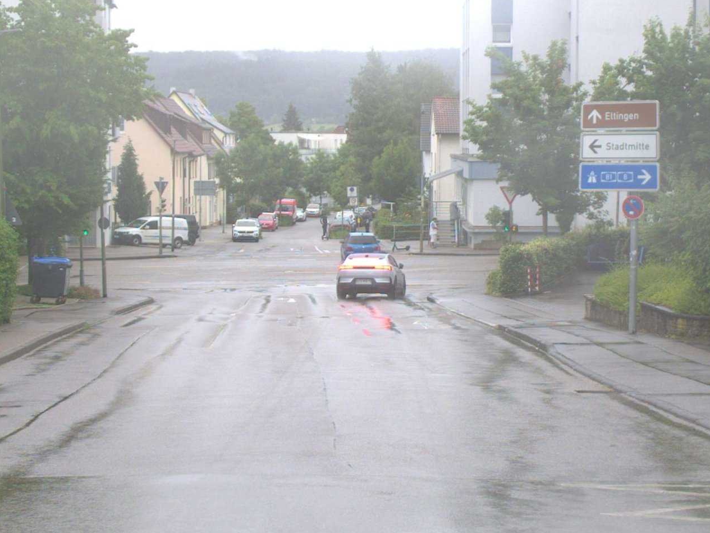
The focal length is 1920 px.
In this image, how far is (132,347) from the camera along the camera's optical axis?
32374 millimetres

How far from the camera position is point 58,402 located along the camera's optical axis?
20982 millimetres

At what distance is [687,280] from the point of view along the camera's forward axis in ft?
122

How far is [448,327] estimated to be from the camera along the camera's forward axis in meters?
34.8

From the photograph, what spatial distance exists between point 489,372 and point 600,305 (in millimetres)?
8206

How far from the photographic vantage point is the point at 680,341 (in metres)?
31.3

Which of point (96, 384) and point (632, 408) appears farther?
point (96, 384)

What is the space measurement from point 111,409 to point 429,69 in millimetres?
15461

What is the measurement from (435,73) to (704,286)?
6.04 metres

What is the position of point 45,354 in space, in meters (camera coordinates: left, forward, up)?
(4.95, 30.65, -1.40)

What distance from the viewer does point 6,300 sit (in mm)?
37355

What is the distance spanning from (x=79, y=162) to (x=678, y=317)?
120 ft

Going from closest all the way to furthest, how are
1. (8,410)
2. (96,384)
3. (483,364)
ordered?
(8,410), (96,384), (483,364)

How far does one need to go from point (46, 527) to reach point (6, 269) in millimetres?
26587

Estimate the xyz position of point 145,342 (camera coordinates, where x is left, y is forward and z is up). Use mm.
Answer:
(3748, 34351, -1348)

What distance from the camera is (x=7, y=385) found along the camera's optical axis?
23988 millimetres

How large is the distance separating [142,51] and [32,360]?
32586mm

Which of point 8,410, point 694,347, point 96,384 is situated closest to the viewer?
point 8,410

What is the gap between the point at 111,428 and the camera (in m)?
18.0

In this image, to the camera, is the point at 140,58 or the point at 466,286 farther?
the point at 140,58

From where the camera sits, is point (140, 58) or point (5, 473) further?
point (140, 58)

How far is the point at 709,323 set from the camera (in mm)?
31551

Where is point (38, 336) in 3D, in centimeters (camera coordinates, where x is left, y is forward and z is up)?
(568, 3444, -125)
